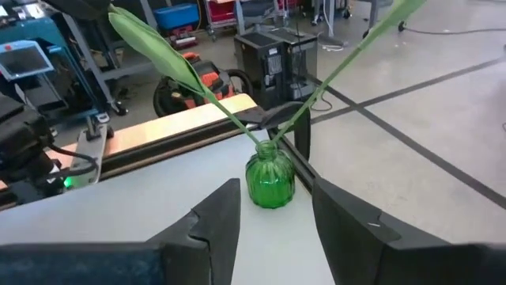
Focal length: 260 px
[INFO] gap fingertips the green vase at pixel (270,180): 21 cm
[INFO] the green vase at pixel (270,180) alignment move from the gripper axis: 1 cm to the right, 10 cm down
